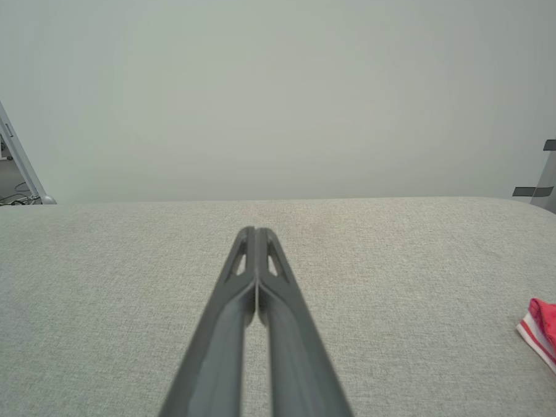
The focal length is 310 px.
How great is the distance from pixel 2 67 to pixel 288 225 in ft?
2.537

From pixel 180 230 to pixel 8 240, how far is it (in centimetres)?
26.0

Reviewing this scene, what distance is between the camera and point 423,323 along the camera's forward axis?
26.5cm

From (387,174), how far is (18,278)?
24.80 inches

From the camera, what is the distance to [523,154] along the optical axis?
580 mm

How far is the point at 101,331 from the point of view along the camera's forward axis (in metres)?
0.256

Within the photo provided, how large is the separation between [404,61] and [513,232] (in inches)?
12.47

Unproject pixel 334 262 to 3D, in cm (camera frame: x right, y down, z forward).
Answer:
(5.9, 5.8, 33.1)

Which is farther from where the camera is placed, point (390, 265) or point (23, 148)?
point (23, 148)

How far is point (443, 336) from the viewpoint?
255mm

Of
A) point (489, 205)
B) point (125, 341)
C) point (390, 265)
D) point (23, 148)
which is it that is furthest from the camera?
point (23, 148)

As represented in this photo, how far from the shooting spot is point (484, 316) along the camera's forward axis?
27.2cm

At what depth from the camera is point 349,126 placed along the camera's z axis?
0.595 meters

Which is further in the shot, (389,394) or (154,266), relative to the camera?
(154,266)

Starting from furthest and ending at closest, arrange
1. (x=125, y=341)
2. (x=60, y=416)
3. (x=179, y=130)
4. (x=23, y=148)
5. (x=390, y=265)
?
1. (x=23, y=148)
2. (x=179, y=130)
3. (x=390, y=265)
4. (x=125, y=341)
5. (x=60, y=416)

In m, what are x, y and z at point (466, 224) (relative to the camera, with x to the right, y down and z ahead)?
(0.232, 0.020, 0.398)

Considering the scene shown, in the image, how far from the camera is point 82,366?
0.754 ft

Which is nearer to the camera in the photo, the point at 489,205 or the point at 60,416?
the point at 60,416

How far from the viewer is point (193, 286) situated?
302 millimetres

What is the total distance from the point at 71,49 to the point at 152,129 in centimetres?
22.8

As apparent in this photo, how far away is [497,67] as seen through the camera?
0.511 metres

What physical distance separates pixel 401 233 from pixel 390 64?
12.46 inches

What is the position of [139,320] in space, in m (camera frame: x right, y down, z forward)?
(-0.128, 0.104, 0.266)
